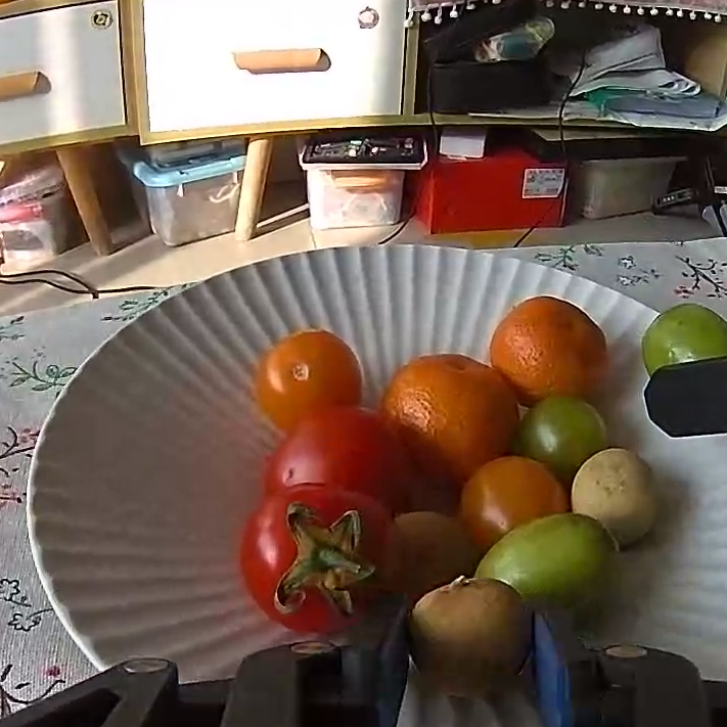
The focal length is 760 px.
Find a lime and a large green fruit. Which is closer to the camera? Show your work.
Lime: at (680, 335), depth ≈ 18.9 cm
Large green fruit: at (554, 561), depth ≈ 16.5 cm
Depths: 16.5 < 18.9
Closer to the camera: large green fruit
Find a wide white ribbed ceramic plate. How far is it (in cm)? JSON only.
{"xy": [151, 450], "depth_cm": 19.9}
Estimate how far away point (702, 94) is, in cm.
108.2
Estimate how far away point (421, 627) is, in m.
0.138
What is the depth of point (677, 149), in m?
1.177
